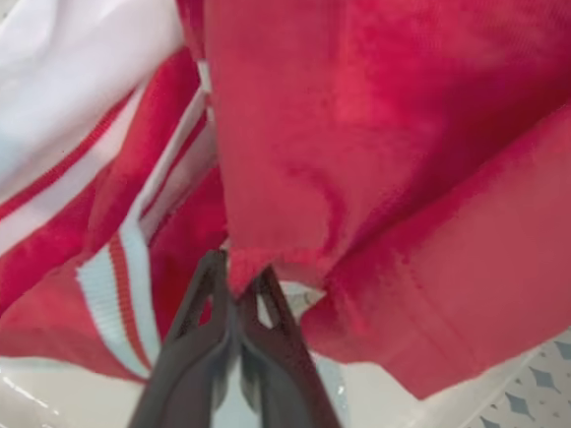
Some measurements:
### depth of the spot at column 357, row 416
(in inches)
About 7.7 inches.

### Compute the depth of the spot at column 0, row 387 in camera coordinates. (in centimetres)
The camera is 15.3 centimetres from the spot at column 0, row 387.

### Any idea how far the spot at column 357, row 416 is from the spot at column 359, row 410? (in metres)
I get 0.003 metres.

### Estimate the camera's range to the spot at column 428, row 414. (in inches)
Depth: 7.8 inches.

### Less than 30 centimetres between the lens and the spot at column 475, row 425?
Yep

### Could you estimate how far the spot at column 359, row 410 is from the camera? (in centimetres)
Its depth is about 19.6 centimetres.

